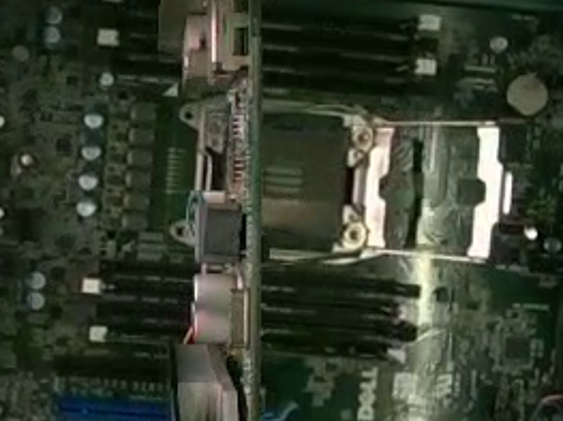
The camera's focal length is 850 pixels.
depth to the motherboard seen at [50, 201] (m): 0.390
the spot at pixel [358, 347] depth estimate (m): 0.409
range to the spot at pixel [551, 214] (m): 0.428
the spot at pixel [140, 135] camera range (m): 0.391
camera range to the spot at pixel [448, 310] (m): 0.420
distance between the spot at pixel [39, 41] and the motherboard seen at [50, 201] (m): 0.076
